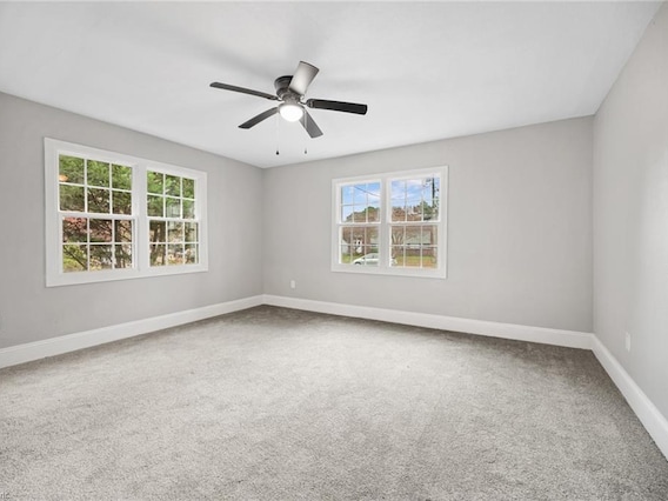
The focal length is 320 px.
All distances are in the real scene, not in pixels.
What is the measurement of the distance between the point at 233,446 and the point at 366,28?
8.87ft

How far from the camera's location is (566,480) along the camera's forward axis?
1.56 meters

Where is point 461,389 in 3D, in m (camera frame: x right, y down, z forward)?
(1.03, 1.12, 2.56)

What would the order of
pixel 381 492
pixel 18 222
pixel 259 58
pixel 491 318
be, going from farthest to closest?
pixel 491 318, pixel 18 222, pixel 259 58, pixel 381 492

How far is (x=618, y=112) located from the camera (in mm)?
2600

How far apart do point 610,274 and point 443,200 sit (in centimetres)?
202

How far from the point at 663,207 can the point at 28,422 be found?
415cm

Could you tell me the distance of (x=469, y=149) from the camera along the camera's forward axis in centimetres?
410

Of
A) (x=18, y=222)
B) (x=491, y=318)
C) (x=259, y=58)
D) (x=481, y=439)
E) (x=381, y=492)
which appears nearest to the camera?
(x=381, y=492)

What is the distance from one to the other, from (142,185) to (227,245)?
5.09 feet

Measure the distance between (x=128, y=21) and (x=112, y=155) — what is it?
227 centimetres

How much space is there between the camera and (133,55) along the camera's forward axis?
2502mm

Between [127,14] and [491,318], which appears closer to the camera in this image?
[127,14]

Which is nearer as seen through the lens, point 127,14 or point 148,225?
point 127,14

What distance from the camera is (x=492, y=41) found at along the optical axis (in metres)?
2.20

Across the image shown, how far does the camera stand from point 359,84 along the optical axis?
2830mm

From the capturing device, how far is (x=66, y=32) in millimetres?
2251

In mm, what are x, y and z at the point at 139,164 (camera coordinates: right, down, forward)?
(-2465, -1099, 4212)

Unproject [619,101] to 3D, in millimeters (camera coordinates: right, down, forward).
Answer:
(2353, -1225, 2575)

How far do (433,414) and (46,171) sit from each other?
428 cm

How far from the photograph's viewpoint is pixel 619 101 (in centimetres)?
258

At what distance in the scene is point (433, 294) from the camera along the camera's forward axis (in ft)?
14.4

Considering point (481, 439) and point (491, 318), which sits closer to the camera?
point (481, 439)
